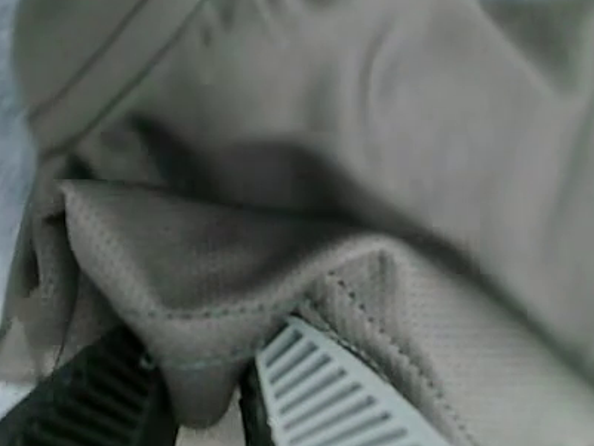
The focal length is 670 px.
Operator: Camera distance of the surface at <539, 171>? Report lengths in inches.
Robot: 5.4
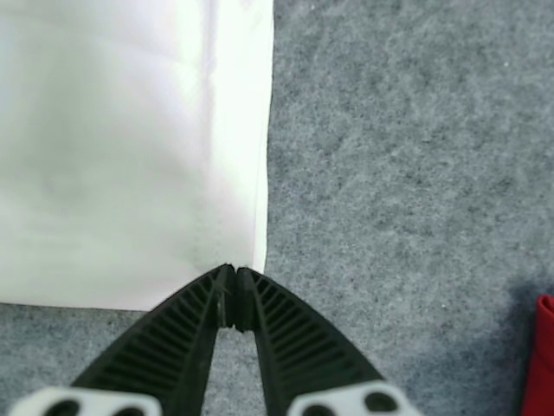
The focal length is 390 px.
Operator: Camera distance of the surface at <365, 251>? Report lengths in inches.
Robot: 5.4
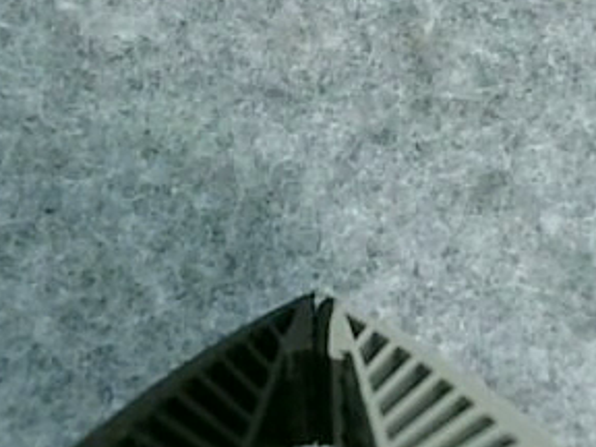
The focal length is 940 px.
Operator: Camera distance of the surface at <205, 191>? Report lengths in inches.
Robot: 5.6
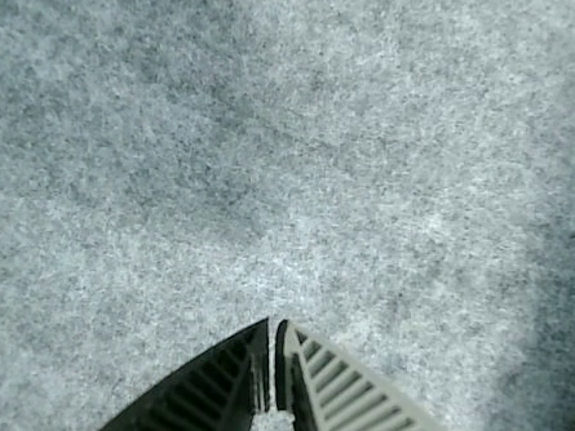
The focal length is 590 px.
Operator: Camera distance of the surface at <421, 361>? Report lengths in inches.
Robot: 5.9
